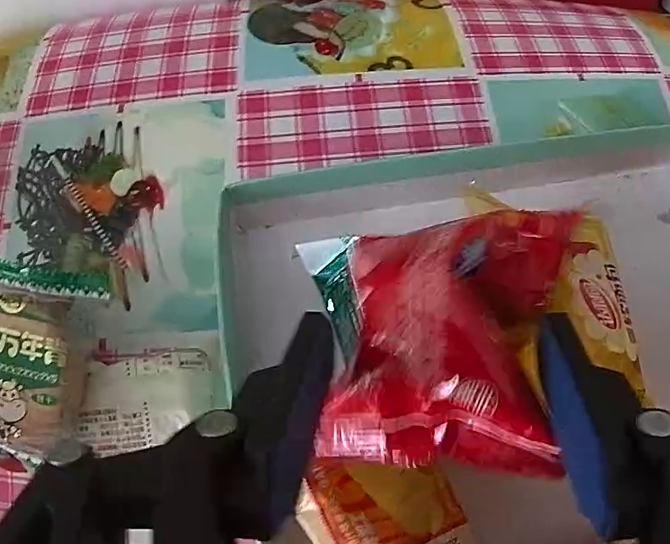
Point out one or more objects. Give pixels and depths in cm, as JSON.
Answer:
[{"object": "red bag", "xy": [452, 332], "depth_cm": 10.3}, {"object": "tray", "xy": [604, 152], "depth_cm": 22.1}]

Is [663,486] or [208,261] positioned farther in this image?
[208,261]

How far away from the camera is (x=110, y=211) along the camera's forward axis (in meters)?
0.228

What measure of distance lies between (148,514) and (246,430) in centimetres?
2.3

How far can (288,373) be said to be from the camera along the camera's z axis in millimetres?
96

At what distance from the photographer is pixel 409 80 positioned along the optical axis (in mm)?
250

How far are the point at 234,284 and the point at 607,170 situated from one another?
18.4 centimetres

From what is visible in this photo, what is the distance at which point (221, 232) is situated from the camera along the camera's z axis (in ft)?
0.633

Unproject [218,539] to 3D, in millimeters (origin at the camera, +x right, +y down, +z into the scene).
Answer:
(-16, 35, 60)

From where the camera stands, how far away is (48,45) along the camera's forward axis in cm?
26.0

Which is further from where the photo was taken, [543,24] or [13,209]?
[543,24]

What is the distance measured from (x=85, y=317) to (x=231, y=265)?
0.073 m

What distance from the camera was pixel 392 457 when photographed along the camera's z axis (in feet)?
0.383

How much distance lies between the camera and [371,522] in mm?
140

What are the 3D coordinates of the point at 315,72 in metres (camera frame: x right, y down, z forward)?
(-0.012, -0.101, 0.252)

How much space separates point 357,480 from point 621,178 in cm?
19.3

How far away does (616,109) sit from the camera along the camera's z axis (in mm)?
246

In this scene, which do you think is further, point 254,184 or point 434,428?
point 254,184
